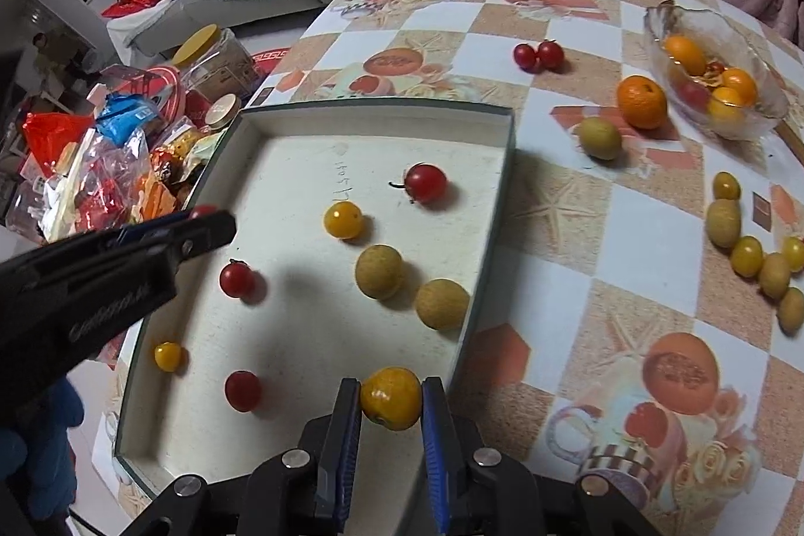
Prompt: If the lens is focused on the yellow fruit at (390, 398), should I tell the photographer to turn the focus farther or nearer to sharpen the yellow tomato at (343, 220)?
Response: farther

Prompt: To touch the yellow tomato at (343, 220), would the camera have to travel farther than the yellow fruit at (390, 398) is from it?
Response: yes

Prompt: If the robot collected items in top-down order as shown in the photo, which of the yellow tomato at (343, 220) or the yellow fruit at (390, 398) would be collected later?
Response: the yellow fruit

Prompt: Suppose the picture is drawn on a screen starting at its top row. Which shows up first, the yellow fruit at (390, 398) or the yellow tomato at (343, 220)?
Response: the yellow tomato

